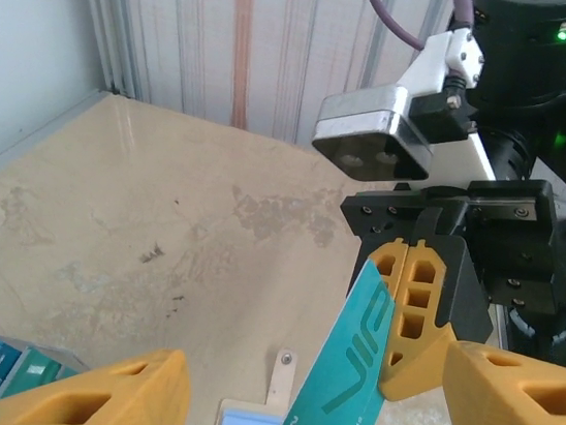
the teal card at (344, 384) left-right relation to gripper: right
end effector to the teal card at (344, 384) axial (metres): 0.034
